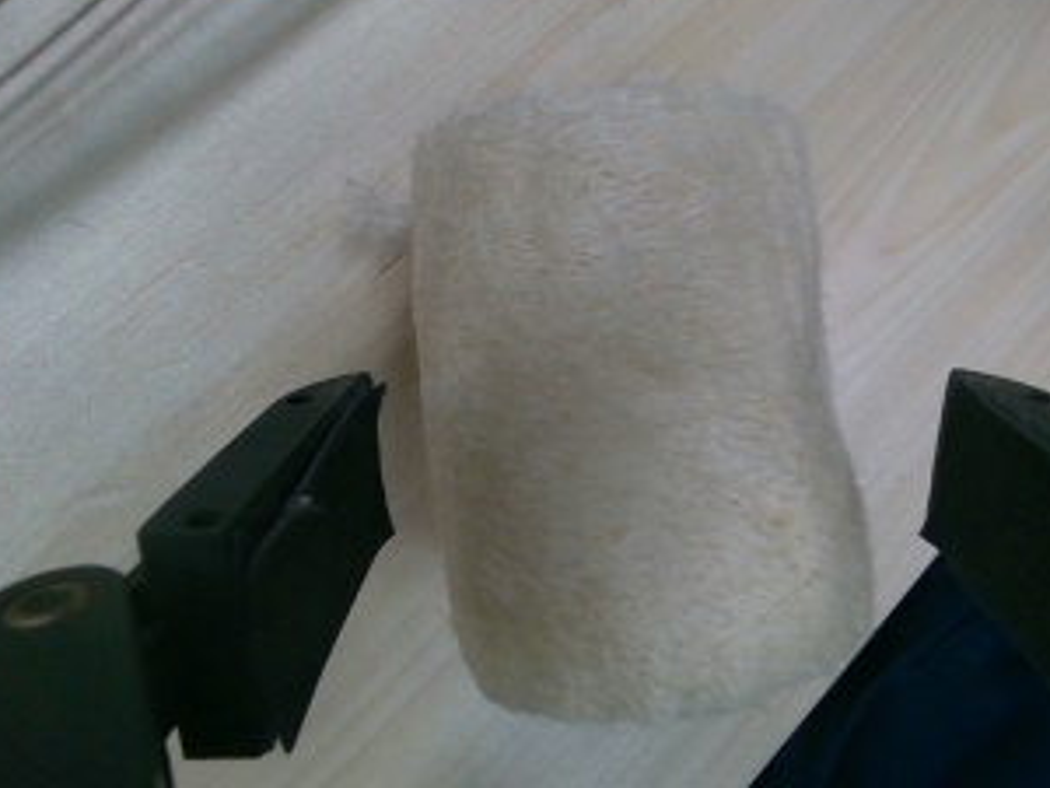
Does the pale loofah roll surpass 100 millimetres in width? no
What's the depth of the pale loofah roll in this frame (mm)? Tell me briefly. Somewhere near 91 millimetres.
